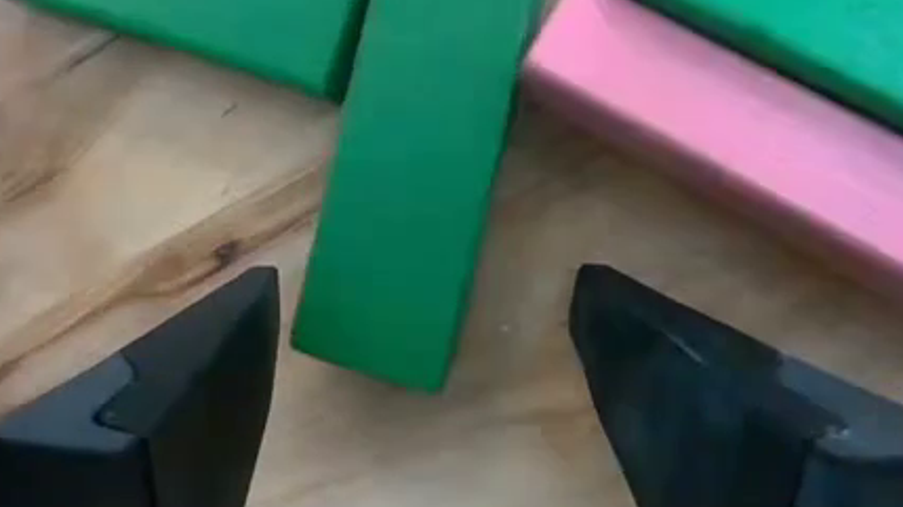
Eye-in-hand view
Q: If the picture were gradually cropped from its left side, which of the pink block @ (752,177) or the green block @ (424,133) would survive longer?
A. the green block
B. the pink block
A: B
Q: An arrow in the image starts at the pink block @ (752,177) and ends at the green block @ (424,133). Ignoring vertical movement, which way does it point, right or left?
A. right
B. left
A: B
